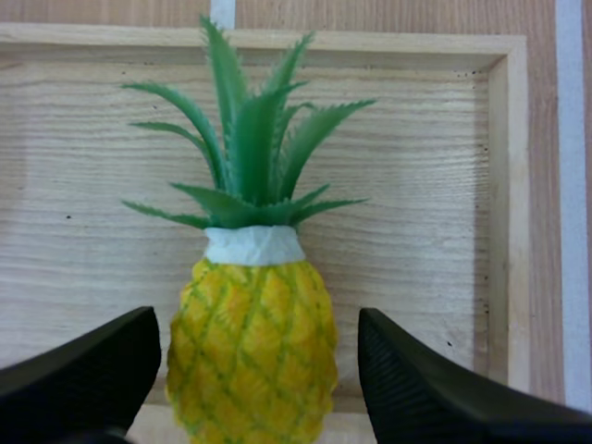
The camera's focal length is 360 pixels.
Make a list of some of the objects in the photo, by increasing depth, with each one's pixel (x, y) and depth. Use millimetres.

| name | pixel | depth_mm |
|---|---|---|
| yellow toy pineapple | [252, 358] | 98 |
| wooden tray | [439, 245] | 155 |

